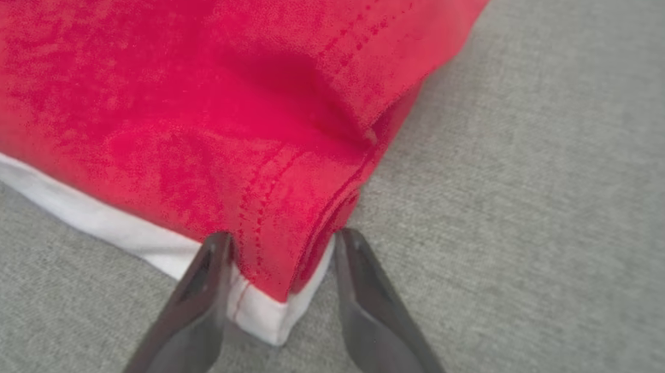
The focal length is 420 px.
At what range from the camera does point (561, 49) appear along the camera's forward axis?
0.13 m

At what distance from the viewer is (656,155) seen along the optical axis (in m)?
0.11

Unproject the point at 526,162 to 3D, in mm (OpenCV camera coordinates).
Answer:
(47, -6, 110)

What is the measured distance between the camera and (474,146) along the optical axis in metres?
0.11

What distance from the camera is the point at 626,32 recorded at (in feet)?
0.44

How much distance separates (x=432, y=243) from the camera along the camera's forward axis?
0.10 meters

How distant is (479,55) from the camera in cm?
13.4

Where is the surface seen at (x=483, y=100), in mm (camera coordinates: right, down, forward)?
(41, -24, 123)

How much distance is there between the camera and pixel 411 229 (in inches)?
3.99

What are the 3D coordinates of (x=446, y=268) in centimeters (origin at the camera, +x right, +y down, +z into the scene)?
(2.5, 1.8, 9.7)

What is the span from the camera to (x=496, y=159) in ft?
0.36

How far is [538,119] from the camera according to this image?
11.8cm
